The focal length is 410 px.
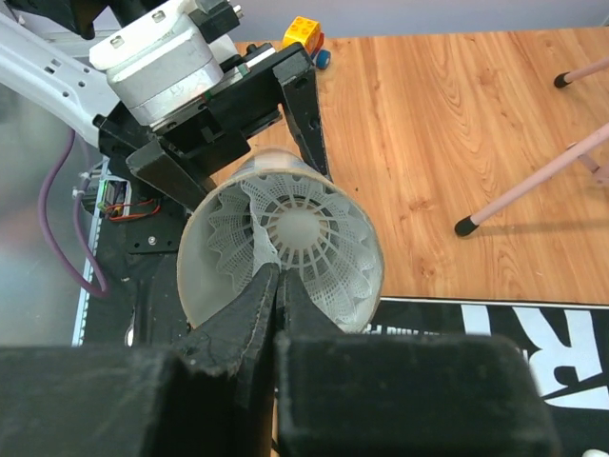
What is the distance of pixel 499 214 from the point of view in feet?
1.734

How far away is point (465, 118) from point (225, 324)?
0.596 meters

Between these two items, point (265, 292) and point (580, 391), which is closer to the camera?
point (265, 292)

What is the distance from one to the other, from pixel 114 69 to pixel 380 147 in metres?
0.456

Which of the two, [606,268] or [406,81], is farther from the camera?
[406,81]

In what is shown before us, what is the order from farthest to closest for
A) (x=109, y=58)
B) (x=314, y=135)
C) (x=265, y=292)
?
1. (x=314, y=135)
2. (x=109, y=58)
3. (x=265, y=292)

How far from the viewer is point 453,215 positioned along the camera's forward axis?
1.730 ft

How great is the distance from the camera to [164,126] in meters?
0.222

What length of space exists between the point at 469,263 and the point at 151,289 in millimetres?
381

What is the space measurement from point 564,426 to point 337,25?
640mm

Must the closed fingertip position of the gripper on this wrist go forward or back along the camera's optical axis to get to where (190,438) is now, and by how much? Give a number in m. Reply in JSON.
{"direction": "back", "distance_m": 0.101}

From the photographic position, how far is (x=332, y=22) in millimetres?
681

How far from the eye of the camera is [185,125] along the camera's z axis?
0.236 metres

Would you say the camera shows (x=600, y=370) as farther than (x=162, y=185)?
Yes

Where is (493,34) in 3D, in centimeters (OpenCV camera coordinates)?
(31.3, -32.2, 67.8)

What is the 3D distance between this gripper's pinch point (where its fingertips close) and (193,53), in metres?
0.094

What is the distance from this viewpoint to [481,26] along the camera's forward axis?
0.698 m

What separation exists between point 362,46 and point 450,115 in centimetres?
18.9

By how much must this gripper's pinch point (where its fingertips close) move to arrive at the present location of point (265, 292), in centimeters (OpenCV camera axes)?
(-0.1, 0.0, -3.8)

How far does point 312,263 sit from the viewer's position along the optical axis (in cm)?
16.1

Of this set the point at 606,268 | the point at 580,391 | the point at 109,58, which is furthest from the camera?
the point at 606,268

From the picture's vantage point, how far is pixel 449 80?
631mm

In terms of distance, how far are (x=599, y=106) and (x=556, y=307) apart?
0.348 meters

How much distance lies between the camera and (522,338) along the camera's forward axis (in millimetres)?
445

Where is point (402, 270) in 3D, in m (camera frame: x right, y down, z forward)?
(0.117, 0.051, 0.493)

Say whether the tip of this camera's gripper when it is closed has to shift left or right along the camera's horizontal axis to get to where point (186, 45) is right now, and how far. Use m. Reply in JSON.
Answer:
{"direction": "left", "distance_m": 0.037}

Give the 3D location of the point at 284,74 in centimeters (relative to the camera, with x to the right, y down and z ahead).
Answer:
(-1.0, -8.1, 21.5)
